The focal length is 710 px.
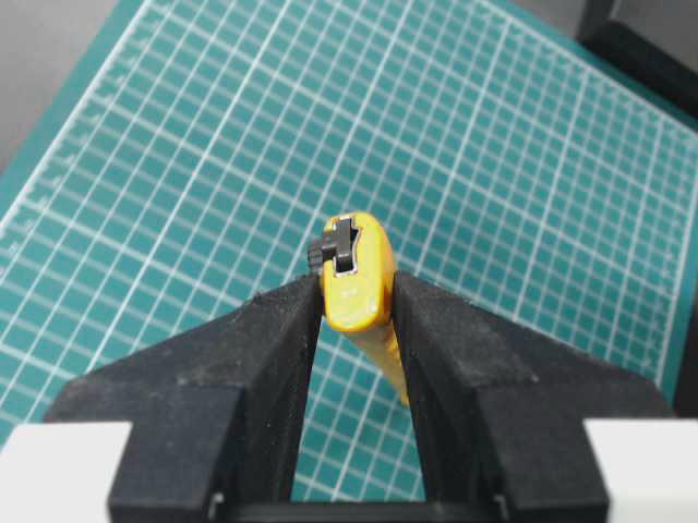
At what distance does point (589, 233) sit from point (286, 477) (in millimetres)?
248

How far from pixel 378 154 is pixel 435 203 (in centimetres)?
3.2

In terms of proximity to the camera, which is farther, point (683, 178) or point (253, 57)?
point (683, 178)

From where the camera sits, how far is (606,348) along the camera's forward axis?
1.034 ft

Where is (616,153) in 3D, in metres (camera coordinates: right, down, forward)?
(0.132, -0.058, 0.344)

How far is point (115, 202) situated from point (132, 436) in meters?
0.198

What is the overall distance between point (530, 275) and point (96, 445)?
10.23 inches

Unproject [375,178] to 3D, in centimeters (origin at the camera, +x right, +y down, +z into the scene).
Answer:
(1.3, -4.0, 29.7)

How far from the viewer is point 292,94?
0.293 meters

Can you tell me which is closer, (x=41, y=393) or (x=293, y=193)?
(x=41, y=393)

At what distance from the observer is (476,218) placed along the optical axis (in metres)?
0.309

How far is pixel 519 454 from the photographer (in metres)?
0.080

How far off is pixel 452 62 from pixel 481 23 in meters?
0.029

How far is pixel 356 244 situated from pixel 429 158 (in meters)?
0.169

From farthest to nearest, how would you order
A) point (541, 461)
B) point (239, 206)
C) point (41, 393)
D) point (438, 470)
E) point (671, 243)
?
point (671, 243)
point (239, 206)
point (41, 393)
point (438, 470)
point (541, 461)

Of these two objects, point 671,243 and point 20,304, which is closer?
point 20,304

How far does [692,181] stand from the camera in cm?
35.7

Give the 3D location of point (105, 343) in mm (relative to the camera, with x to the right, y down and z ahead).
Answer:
(-84, 25, 247)

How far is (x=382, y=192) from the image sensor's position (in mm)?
296

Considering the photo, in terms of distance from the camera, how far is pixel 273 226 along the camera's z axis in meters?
0.277

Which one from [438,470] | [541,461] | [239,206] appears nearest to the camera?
[541,461]

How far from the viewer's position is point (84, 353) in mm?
244

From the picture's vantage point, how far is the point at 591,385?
0.089 meters
